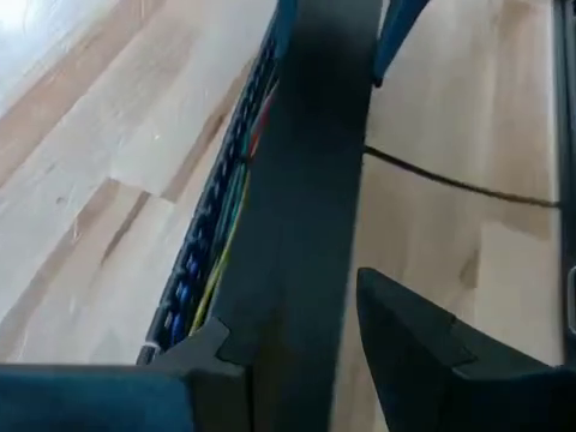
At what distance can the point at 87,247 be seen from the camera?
0.647 feet

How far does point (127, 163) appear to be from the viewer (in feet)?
0.735

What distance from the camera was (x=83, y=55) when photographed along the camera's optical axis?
256 millimetres

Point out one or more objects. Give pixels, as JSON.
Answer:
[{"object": "cables", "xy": [216, 228]}]

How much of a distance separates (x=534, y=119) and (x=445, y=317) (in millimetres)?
298

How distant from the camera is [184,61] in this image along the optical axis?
0.883ft

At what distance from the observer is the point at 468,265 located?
0.233m

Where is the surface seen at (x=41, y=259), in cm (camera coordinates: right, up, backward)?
(-12.3, -2.2, -19.0)

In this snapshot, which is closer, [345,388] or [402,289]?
[402,289]

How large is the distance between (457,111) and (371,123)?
0.075 meters

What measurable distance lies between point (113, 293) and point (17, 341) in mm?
44

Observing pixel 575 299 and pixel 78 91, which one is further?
pixel 78 91

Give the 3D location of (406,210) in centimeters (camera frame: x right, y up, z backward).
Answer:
(7.3, 0.3, -24.3)

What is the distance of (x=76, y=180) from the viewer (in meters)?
0.213

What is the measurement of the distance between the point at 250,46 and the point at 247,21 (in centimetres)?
2.9

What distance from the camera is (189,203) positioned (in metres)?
0.219

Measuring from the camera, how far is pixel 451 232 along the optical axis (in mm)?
242

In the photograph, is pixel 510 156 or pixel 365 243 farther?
pixel 510 156
